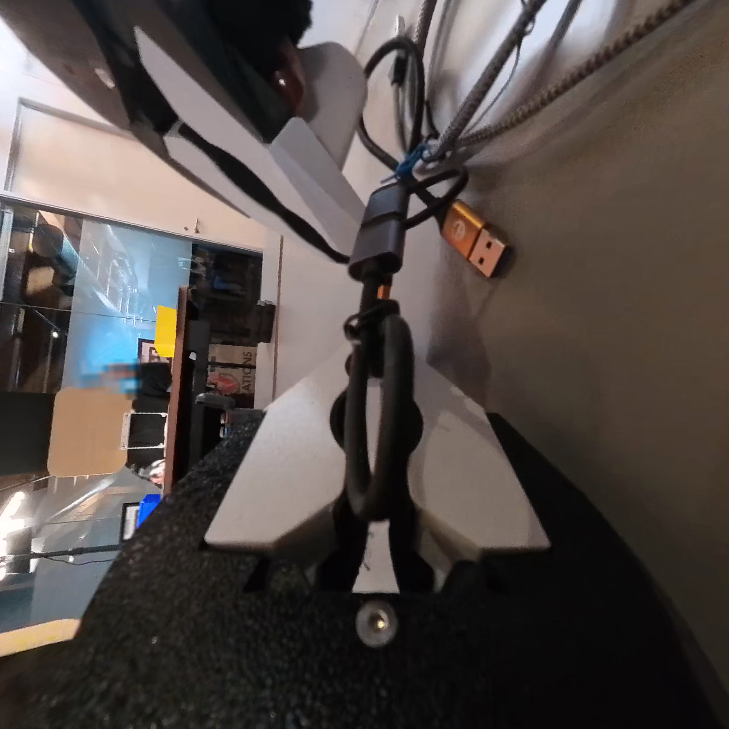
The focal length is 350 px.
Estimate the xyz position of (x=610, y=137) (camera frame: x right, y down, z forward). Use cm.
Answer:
(6.4, -5.9, 9.2)

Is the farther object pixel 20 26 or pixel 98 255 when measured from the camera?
pixel 98 255

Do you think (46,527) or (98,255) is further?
(98,255)

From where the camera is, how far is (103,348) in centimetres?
336.7

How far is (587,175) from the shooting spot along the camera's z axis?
97mm

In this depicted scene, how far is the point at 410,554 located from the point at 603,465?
81mm

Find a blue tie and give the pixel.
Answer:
(412, 162)

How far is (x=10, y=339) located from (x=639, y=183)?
4.33 m

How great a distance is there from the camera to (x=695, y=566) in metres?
0.07

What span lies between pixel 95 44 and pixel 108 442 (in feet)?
5.43

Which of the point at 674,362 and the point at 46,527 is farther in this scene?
the point at 46,527

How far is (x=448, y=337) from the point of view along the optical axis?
0.476 feet

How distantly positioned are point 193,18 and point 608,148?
111 mm

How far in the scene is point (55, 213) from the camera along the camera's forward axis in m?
3.39

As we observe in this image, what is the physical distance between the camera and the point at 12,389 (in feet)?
10.03

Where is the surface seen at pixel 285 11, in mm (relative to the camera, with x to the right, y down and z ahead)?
(-24, -106, 111)

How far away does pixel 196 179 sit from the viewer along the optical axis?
16.1 centimetres

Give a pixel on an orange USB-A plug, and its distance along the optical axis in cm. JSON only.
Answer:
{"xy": [479, 243], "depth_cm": 12.4}

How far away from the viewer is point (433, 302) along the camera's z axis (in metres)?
0.16
